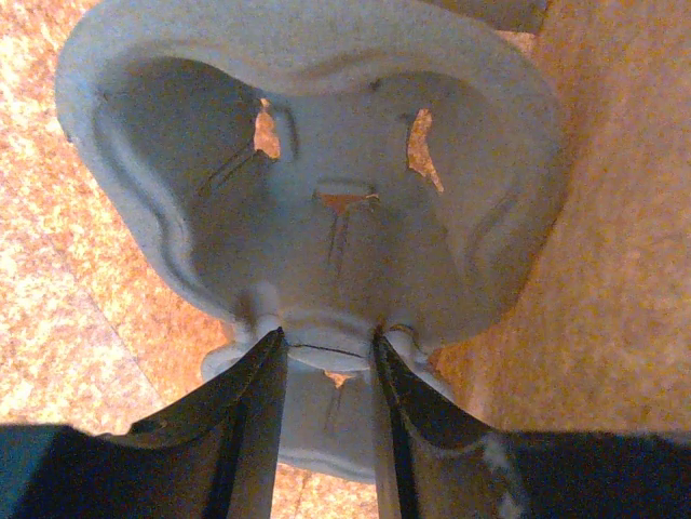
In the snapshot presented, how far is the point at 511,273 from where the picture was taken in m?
0.11

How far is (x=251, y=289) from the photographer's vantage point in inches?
5.21

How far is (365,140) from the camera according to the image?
0.408 feet

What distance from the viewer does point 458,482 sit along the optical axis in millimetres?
34

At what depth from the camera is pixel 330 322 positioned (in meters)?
0.13

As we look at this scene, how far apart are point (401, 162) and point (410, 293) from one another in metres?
0.04

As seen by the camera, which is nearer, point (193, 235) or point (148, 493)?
point (148, 493)

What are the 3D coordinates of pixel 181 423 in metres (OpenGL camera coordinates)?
(-0.027, -0.026, -0.067)

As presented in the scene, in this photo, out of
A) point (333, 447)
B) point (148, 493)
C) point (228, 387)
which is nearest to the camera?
point (148, 493)

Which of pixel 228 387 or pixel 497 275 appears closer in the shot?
pixel 228 387

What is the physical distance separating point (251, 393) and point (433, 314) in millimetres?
60

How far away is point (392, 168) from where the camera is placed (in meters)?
0.13

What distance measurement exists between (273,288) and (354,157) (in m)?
0.05

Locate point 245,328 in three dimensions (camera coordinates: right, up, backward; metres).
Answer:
(-0.034, -0.021, -0.136)

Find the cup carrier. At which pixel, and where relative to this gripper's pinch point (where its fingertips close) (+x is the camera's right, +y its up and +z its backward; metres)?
[324,162], offset (-0.001, 0.056, 0.017)

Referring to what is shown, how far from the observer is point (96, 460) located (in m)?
0.04

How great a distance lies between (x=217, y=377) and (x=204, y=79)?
0.07m

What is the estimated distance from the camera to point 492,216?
0.10 m
